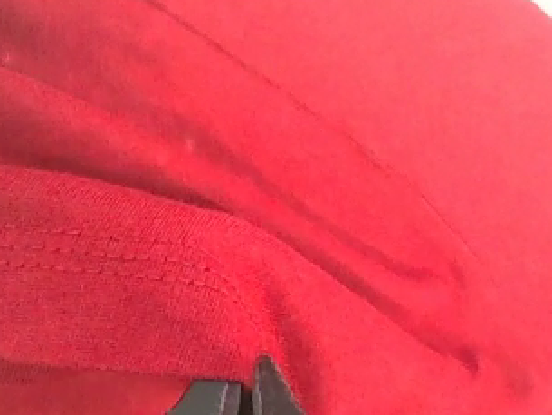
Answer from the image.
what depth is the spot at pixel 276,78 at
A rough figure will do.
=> 7 inches
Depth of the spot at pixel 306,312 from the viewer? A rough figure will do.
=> 7 inches
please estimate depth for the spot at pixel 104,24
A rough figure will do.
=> 6 inches
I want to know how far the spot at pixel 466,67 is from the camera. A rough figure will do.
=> 7 inches
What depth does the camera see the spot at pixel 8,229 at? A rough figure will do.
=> 6 inches
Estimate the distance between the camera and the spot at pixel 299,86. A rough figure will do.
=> 7 inches
